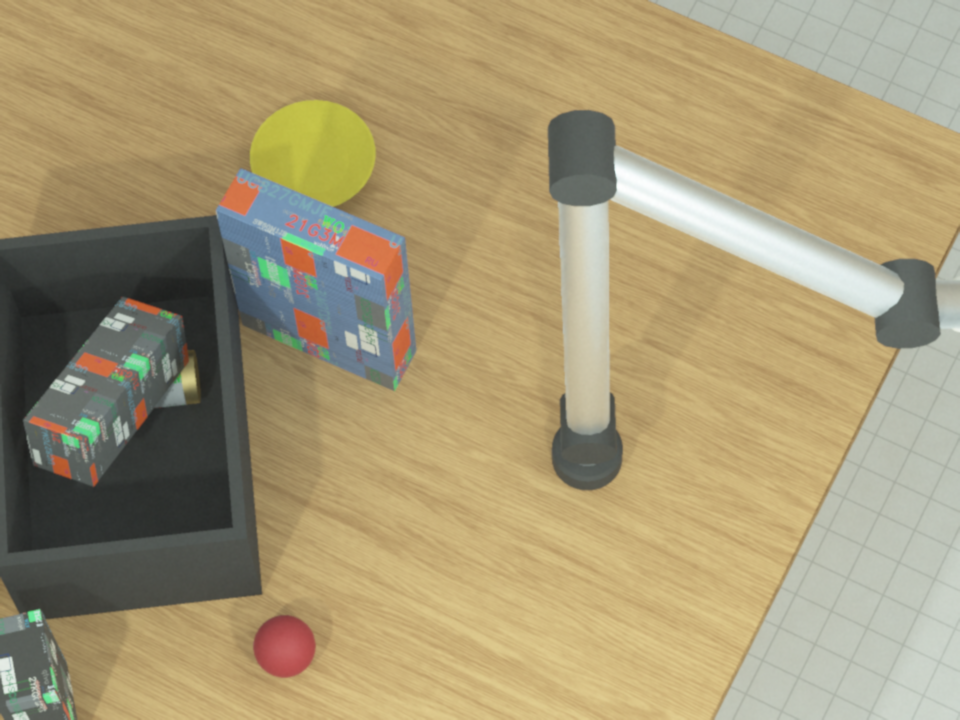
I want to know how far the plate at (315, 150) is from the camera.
roughly 3.2 metres
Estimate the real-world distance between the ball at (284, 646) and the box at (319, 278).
roughly 0.4 metres
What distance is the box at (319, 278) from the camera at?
roughly 2.9 metres
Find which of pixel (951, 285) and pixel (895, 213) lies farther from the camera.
pixel (895, 213)
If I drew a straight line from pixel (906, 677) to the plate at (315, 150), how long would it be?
roughly 1.1 metres
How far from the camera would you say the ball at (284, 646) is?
roughly 2.9 metres
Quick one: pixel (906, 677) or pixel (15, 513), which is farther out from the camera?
pixel (906, 677)
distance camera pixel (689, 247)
roughly 3.1 metres
